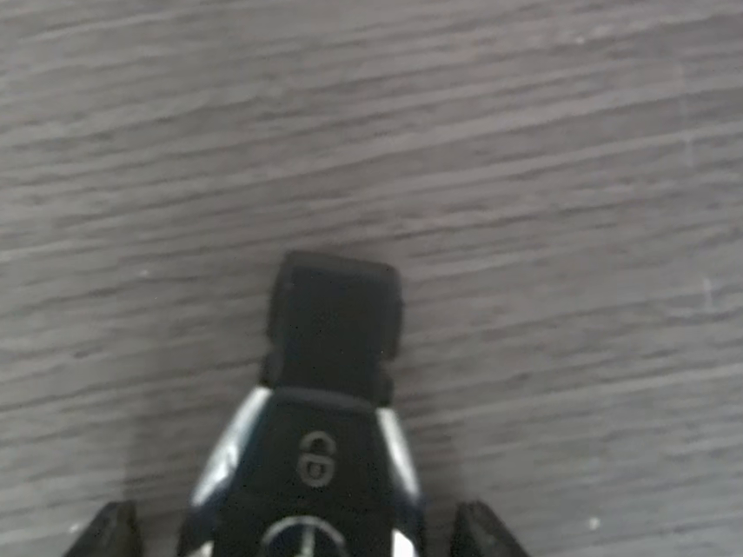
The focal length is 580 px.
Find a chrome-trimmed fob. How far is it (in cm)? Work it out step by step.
Position in the image: (301, 546)
Endpoints: (199, 483), (417, 483)
Size in pixels = 417 - 199 = 218 px
True size: about 3.1 cm
Distance from the camera = focal length * true size / size in pixels = 580 * 3.1 / 218 = 8.2 cm
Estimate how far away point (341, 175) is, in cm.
10.0
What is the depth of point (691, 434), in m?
0.10
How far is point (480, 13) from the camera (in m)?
0.10
